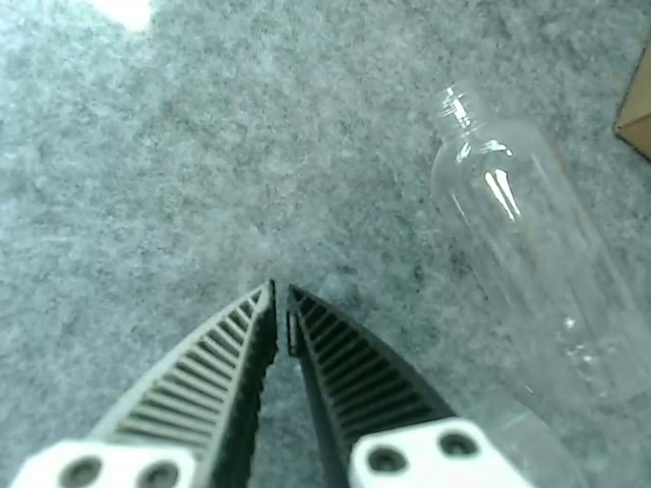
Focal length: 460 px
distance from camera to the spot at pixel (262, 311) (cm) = 11.3
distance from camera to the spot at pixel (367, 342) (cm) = 10.1
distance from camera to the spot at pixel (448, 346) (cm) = 15.2
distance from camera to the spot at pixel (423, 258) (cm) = 15.4
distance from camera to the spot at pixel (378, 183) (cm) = 15.5
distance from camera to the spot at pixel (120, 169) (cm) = 13.7
